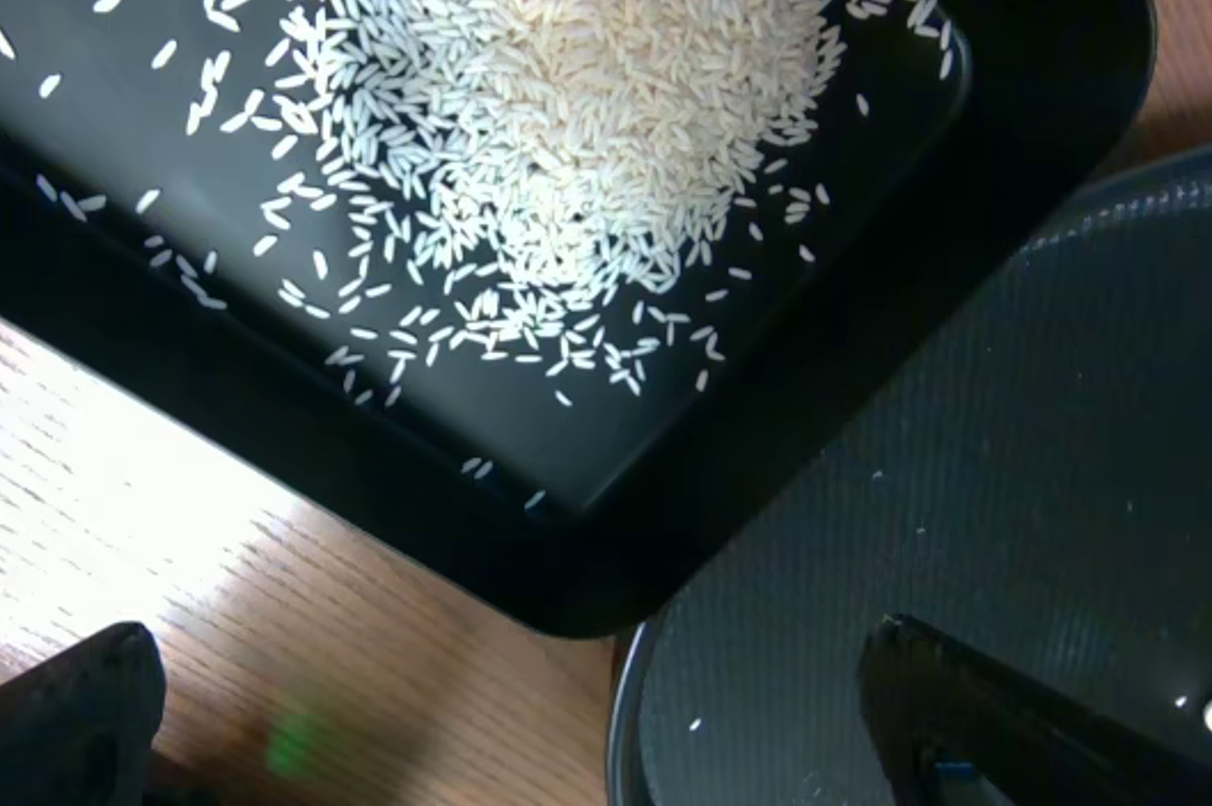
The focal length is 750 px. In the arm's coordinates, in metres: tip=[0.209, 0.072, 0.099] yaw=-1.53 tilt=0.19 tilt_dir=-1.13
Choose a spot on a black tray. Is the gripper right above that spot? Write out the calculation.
Black tray: pixel (949, 172)
Going straight down, the gripper lands at: (441, 370)
Offset right in the picture ≈ 0.129 m
Offset up in the picture ≈ 0.050 m
Picture right, in the arm's axes = (cos(yaw), sin(yaw)) = (cos(-1.53), sin(-1.53)) = (0.041, -0.999)
Picture up, in the arm's axes = (-sin(yaw), cos(yaw)) = (0.999, 0.041)
Move = offset right * picture right + offset up * picture up = 0.129 * (0.041, -0.999) + 0.050 * (0.999, 0.041) = (0.055, -0.127) m
New position = tip + move = (0.209, 0.072) + (0.055, -0.127) = (0.264, -0.055) m
Distance to move = sqrt(0.055^2 + (-0.127)^2) = 0.138 m
Lined up (within 0.02 m)? 0.138 >= 0.02, so no
